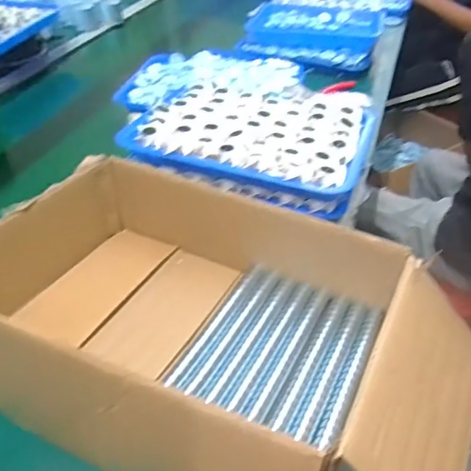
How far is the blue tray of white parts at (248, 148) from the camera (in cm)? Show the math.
Endpoints: (116, 135), (368, 163)
Physical size ≈ 38.0 cm
Apparent size = √((368 − 116)² + (163 − 135)²) = 254 px
Focal length ≈ 480 px
Distance from the camera = focal length × physical size ÷ apparent size = 480 × 38.0 ÷ 254 = 71.8 cm
